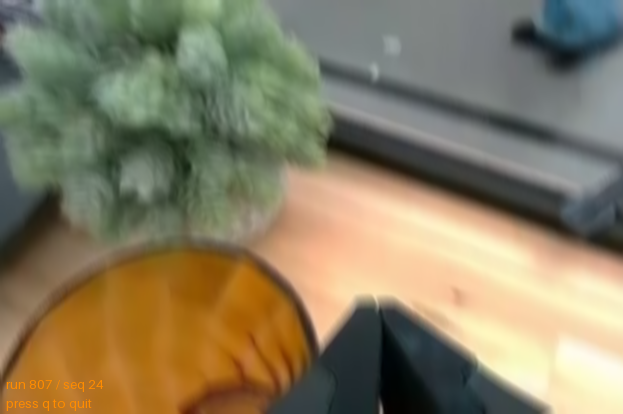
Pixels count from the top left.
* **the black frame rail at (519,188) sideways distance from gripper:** Right: 10.1 centimeters.
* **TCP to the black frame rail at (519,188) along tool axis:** 19.3 centimeters.
